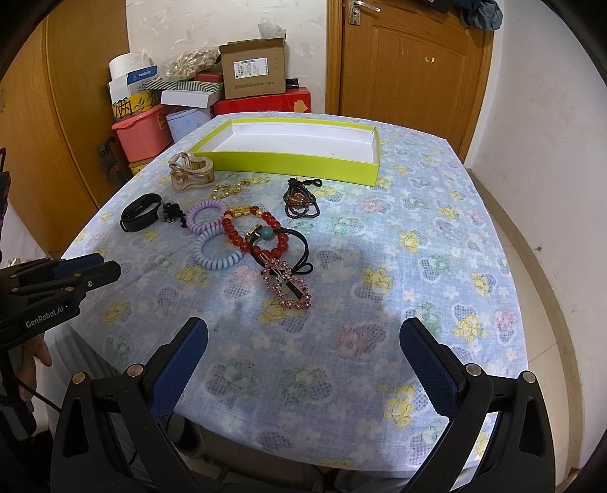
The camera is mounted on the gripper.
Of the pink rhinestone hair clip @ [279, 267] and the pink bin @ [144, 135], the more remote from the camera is the pink bin.
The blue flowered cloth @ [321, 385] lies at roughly 0.138 m from the camera.
